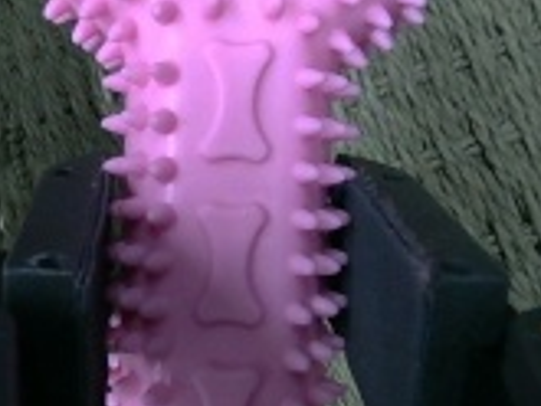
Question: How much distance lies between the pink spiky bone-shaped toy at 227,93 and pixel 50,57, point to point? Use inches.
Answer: 6.1

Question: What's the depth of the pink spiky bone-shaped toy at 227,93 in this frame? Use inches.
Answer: 2.9

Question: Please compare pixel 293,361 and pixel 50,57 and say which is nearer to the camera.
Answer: pixel 293,361

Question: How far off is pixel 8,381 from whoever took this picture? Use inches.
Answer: 2.3

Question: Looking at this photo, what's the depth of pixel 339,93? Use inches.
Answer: 3.1

